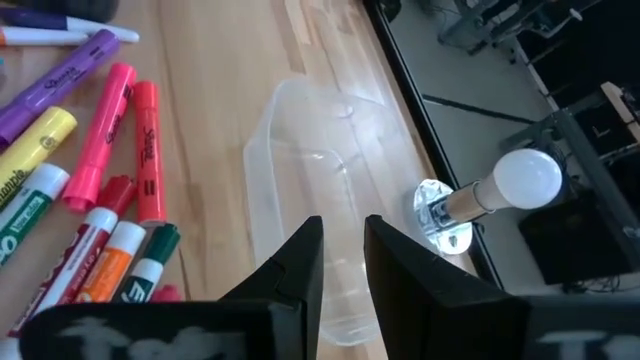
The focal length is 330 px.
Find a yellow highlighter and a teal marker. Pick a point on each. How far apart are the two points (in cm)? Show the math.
Yellow highlighter: pixel (45, 134), depth ≈ 20.3 cm
Teal marker: pixel (141, 283), depth ≈ 19.8 cm
Difference across the image ≈ 11.2 cm
Depth difference = 20.3 - 19.8 = 0.5 cm
Total distance = √(difference across the image² + depth difference²) = √(11.2² + 0.5²) = 11.2 cm
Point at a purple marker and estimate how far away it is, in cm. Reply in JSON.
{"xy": [47, 91], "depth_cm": 21.5}
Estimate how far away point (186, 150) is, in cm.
27.0
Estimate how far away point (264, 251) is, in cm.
27.1
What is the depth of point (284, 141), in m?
0.335
